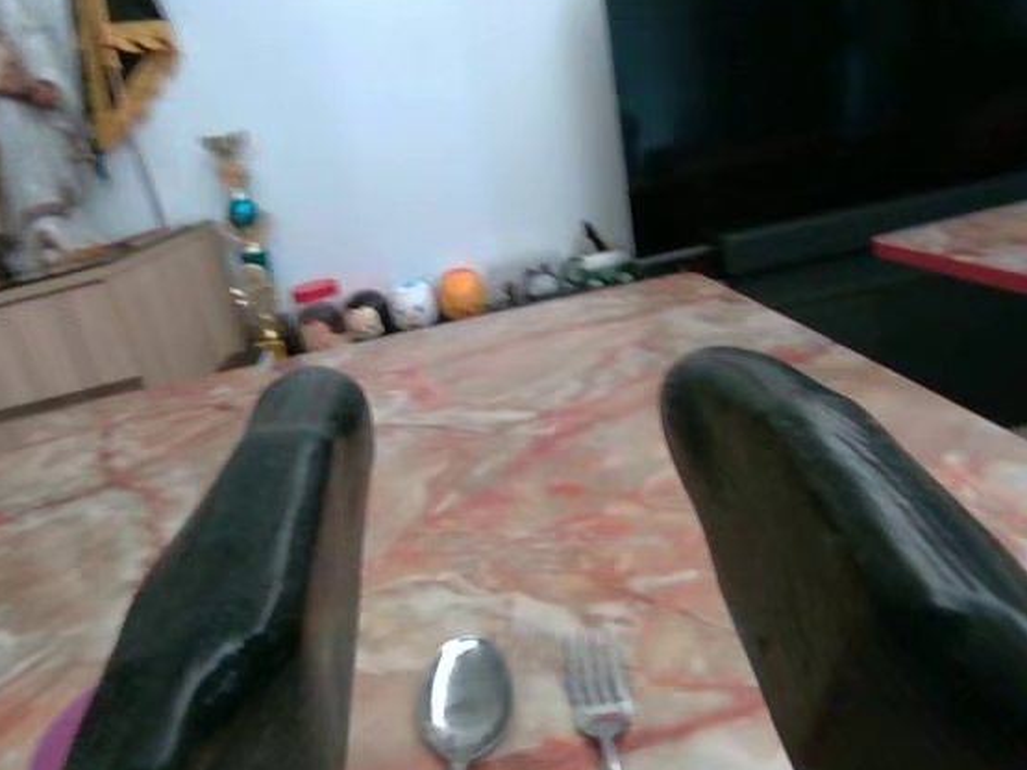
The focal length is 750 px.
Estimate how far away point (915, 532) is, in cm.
6.1
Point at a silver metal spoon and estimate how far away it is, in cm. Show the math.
Position in the image: (467, 687)
Opposite edges: (420, 727), (490, 750)
Size in the image = √((490 - 420)² + (750 - 727)²) = 74 px
Actual size ≈ 3.1 cm
Distance from the camera = focal length · actual size / size in the image = 750 · 3.1 / 74 = 31.4 cm
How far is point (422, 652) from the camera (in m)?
0.372
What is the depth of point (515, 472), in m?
0.535
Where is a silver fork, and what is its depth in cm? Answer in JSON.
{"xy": [594, 674], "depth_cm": 33.0}
